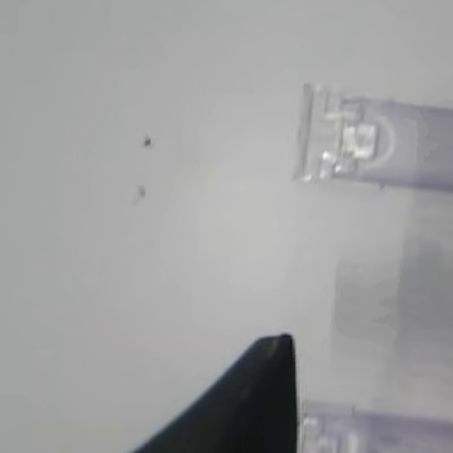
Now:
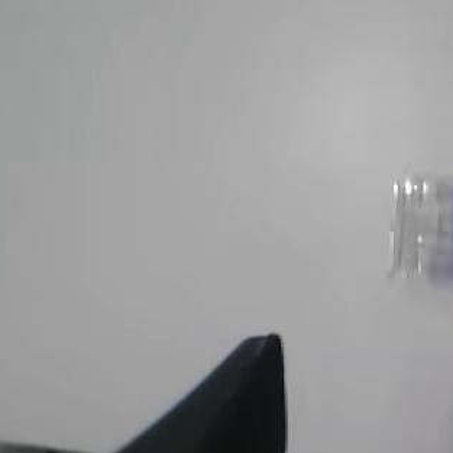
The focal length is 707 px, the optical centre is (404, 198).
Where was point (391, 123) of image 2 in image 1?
hidden
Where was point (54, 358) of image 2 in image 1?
out of view
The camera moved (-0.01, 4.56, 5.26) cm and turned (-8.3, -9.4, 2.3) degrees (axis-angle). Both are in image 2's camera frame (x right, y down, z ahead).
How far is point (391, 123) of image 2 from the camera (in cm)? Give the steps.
In image 1: hidden, so can't triangulate
Depth ≈ 25.3 cm
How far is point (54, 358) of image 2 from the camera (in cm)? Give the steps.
In image 1: out of view, so can't triangulate
Depth ≈ 29.0 cm
